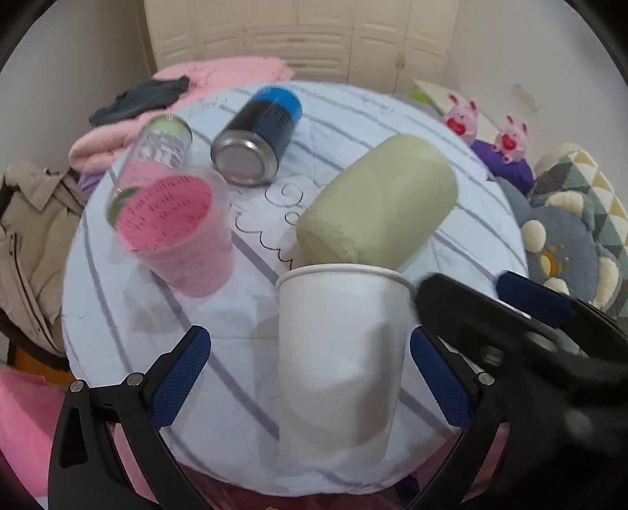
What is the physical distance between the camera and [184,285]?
13.6 centimetres

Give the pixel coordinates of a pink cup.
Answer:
(177, 231)

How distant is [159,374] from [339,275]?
0.078 meters

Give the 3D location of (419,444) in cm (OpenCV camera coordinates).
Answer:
(6.9, 11.7, 10.6)

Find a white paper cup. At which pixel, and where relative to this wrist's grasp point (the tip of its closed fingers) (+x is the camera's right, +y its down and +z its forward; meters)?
(342, 353), offset (0.013, 0.002, -0.044)

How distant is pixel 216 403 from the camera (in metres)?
0.118

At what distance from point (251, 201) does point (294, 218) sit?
0.043m

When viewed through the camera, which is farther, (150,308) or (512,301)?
(150,308)

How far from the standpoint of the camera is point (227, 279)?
6.30 inches

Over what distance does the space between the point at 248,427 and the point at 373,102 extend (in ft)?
1.401

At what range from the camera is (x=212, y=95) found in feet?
1.093

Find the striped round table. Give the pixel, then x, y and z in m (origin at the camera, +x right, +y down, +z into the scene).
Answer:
(481, 203), at (0.189, -0.061, 0.212)

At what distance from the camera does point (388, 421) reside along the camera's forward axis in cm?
8.7

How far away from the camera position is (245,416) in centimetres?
11.5

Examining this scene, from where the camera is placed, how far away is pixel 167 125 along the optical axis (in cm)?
18.1

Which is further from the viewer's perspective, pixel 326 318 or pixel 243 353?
pixel 243 353

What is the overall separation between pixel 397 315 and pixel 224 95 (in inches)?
16.75

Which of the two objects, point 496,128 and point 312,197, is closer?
point 312,197

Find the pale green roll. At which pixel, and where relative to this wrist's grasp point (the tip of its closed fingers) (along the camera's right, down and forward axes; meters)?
(377, 207), offset (0.036, -0.061, -0.009)

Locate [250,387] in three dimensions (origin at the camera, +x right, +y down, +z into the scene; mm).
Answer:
(-34, 76, 125)

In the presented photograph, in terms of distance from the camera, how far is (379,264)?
127 mm
